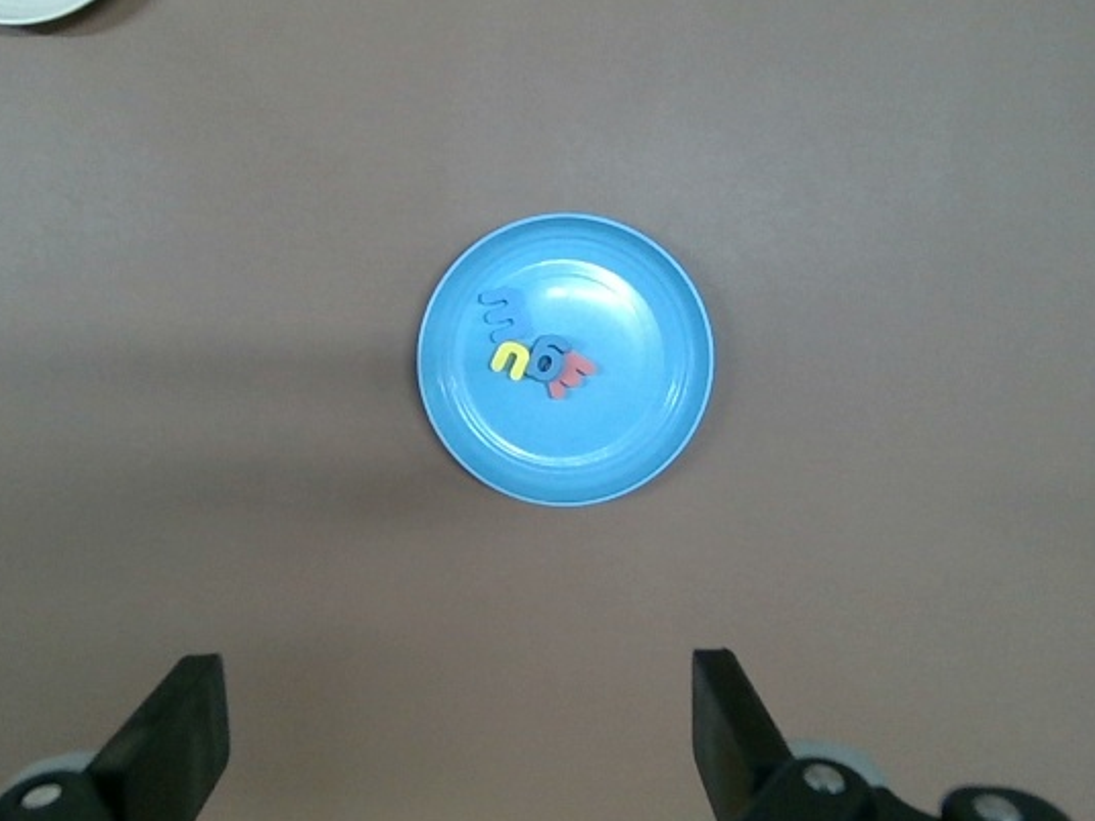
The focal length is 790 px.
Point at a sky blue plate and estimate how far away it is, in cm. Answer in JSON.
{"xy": [587, 319], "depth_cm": 54.4}
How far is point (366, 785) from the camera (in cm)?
60.1
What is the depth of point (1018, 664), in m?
0.569
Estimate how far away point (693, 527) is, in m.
0.565
